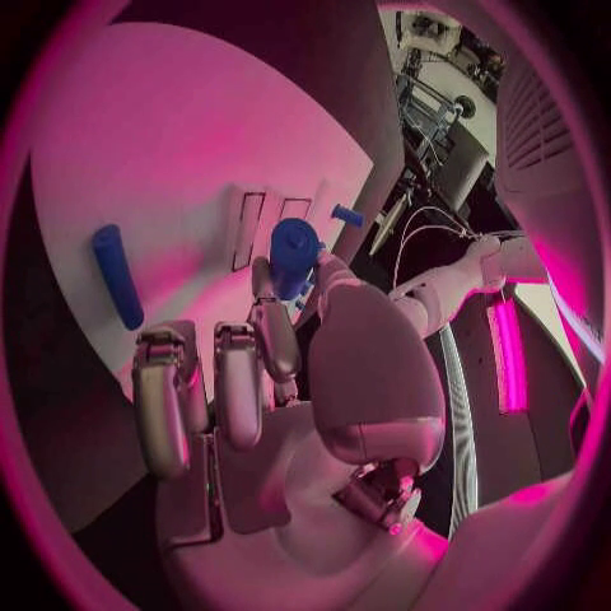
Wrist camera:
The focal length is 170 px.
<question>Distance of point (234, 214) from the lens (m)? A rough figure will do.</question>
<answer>around 0.11 m</answer>
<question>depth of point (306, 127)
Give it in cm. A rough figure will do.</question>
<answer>around 11 cm</answer>
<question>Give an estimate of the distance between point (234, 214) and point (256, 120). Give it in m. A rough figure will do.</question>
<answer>around 0.05 m</answer>
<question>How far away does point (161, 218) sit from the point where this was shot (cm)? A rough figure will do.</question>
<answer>around 7 cm</answer>
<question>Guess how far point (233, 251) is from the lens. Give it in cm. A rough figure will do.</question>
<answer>around 12 cm</answer>
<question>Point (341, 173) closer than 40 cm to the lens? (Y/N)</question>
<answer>Y</answer>
